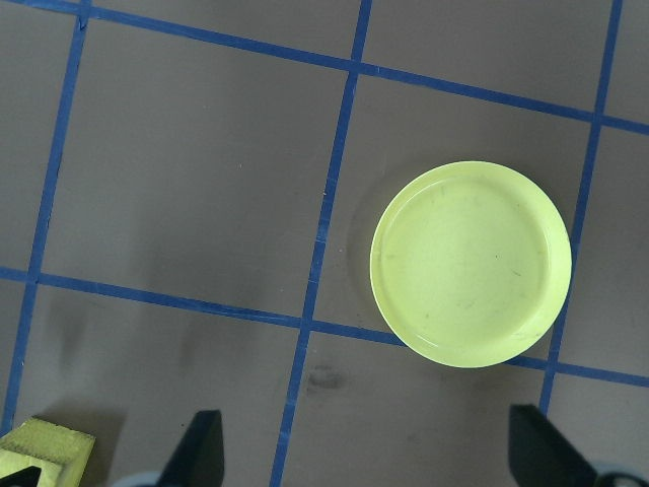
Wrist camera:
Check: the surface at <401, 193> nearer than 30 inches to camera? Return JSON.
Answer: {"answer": true}
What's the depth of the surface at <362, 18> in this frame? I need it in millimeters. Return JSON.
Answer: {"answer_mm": 421}
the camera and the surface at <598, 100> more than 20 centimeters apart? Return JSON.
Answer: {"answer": true}
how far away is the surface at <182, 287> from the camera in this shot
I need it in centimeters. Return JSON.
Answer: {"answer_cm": 41.8}
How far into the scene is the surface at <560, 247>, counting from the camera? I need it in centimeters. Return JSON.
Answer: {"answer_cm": 42.7}
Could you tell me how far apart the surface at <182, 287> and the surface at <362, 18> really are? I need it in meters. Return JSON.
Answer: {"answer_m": 0.290}
